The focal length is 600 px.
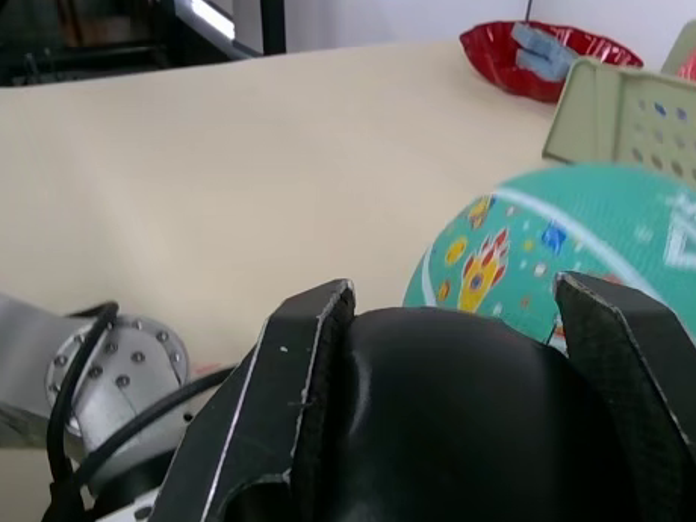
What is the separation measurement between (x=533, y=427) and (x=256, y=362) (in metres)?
0.033

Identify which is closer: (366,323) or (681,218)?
(366,323)

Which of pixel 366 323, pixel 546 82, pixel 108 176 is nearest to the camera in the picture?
pixel 366 323

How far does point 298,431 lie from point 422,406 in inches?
0.61

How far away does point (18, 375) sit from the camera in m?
0.255

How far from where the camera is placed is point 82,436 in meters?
0.241

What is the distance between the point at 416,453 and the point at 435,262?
0.616 ft

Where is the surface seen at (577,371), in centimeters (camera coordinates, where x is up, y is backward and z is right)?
(-1.6, -8.2, 3.3)

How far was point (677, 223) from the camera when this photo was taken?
0.208 meters

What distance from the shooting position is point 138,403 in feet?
0.808

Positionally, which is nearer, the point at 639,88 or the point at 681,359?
the point at 681,359

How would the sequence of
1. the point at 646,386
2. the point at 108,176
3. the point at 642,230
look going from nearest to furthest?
the point at 646,386, the point at 642,230, the point at 108,176

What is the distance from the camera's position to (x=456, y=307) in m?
0.223

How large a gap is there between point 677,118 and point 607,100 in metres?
0.063

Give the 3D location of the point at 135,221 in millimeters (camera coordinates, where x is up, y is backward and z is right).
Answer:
(32, -495, -174)

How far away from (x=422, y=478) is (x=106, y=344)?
0.230 m

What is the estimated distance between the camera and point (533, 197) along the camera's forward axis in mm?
238

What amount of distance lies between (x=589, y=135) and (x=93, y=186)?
0.464 meters

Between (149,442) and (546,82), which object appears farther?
(546,82)

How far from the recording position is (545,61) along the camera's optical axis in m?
0.778

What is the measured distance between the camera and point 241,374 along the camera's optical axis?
68 mm

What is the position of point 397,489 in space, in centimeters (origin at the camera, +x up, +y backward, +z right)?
(-2.5, -6.3, 0.5)

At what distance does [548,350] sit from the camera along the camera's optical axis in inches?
3.25
